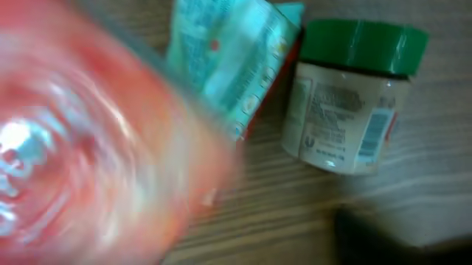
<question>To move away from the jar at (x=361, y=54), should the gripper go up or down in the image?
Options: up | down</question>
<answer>down</answer>
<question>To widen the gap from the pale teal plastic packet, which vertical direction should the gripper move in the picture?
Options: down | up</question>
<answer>down</answer>
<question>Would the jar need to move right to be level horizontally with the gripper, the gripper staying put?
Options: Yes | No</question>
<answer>No</answer>
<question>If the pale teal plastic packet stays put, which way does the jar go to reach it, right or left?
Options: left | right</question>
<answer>left</answer>
